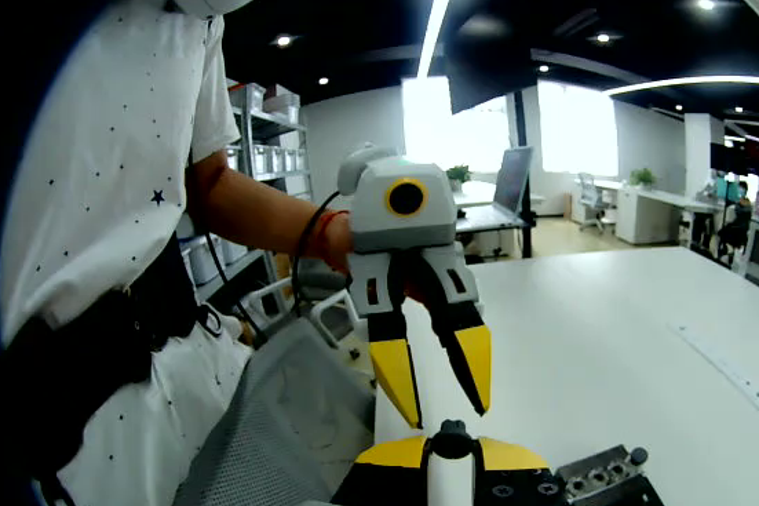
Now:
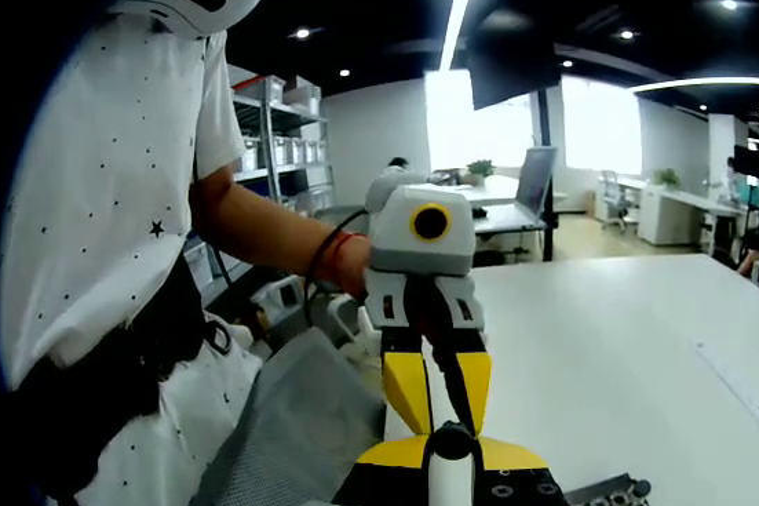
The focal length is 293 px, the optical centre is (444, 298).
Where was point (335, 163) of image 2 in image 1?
[313, 171]
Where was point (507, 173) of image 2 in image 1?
[484, 178]
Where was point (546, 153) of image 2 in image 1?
[523, 153]
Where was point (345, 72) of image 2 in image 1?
[323, 80]
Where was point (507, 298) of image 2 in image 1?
[490, 292]
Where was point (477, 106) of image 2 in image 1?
[454, 110]
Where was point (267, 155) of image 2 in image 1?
[248, 163]
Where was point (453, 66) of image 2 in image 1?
[431, 73]
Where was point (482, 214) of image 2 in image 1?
[461, 215]
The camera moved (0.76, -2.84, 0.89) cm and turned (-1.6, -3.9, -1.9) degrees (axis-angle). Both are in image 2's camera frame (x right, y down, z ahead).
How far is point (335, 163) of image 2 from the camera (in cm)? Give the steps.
Same point in image 1: (313, 171)
Lens distortion: too large to triangulate
Depth ≈ 407.3 cm
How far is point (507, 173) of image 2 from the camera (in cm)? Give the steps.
Same point in image 1: (484, 178)
Lens distortion: too large to triangulate
Depth ≈ 422.4 cm
